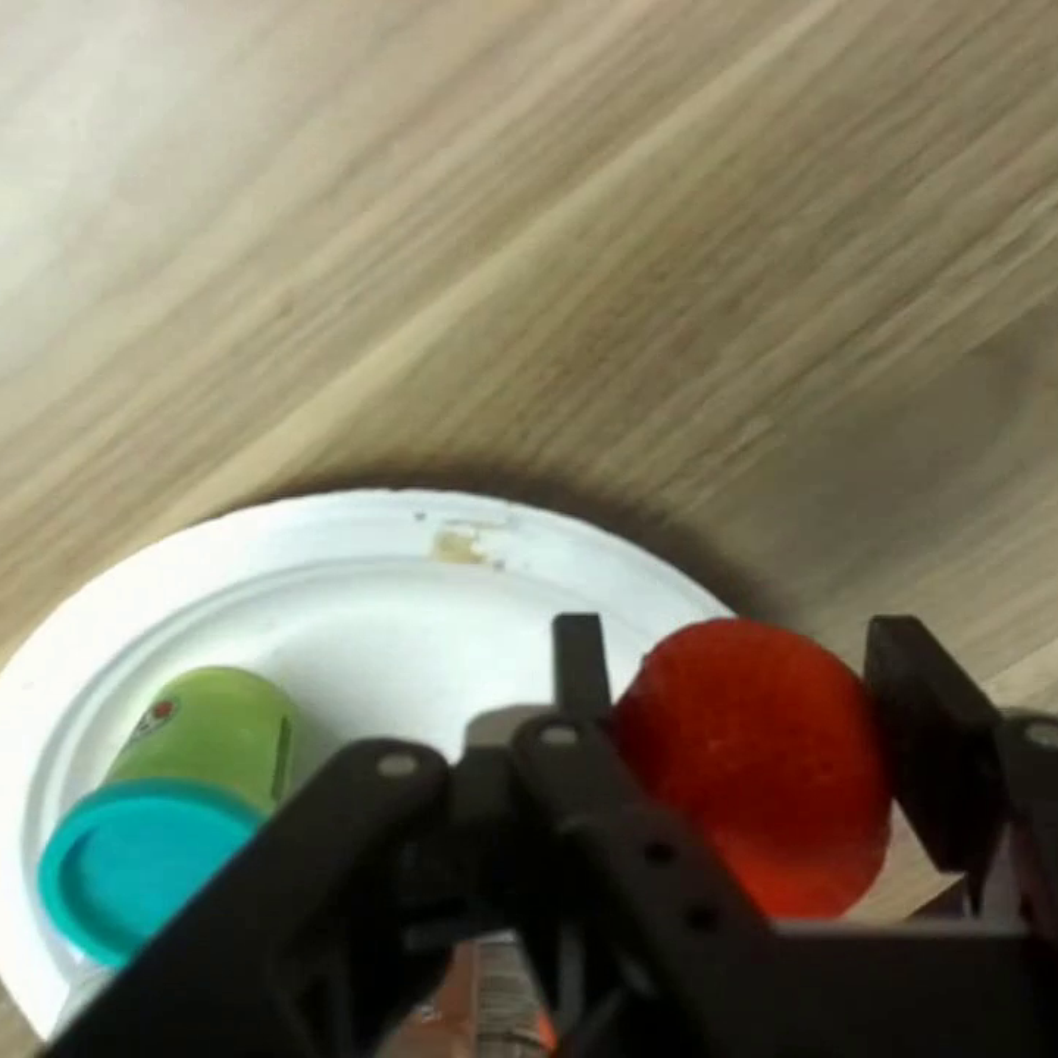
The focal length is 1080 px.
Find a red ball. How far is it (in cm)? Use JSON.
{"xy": [745, 729], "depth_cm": 14.2}
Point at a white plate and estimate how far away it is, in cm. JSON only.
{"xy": [379, 597], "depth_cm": 25.4}
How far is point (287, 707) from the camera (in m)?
0.262
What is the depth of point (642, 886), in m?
0.092
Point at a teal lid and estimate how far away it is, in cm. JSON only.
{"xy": [150, 835], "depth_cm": 21.5}
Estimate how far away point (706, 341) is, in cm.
23.1
